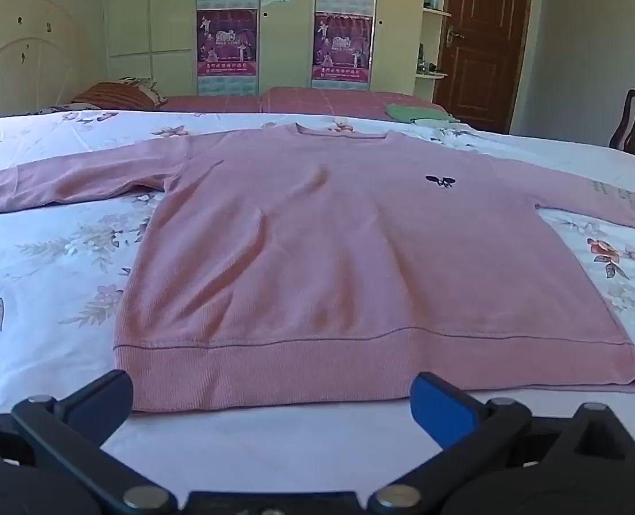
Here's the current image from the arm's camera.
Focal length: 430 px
Prompt: depth check: point (546, 296) beyond point (37, 209)?
Response: no

Prompt: depth check: point (112, 81) beyond point (250, 32)?
Response: no

Prompt: depth check: point (464, 2) beyond point (191, 25)?
Response: yes

